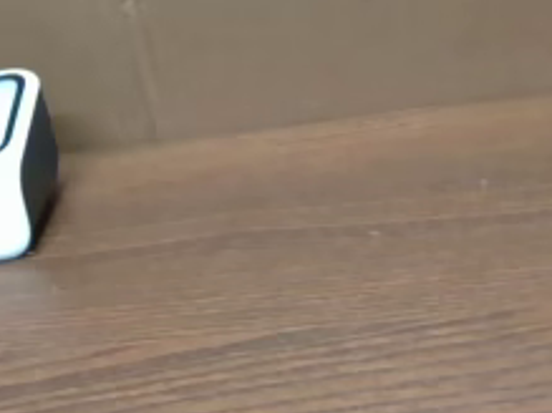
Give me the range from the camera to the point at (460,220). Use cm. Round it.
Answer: About 48cm.
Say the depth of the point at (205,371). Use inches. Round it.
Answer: Approximately 16in.
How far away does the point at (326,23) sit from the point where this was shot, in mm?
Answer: I'd say 604mm.
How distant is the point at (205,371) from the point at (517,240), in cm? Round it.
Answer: approx 19cm
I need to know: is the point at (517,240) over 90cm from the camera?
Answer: No.
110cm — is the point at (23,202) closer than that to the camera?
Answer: Yes.
